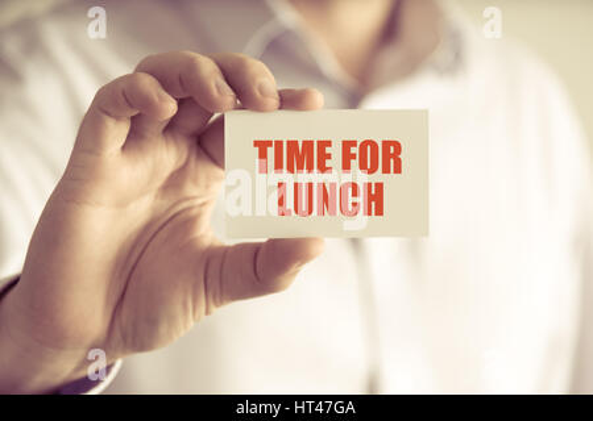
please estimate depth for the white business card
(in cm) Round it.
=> 35
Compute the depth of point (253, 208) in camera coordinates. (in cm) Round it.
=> 35
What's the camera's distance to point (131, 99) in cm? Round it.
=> 31
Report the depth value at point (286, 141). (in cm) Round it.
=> 34
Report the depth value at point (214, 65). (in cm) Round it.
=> 32
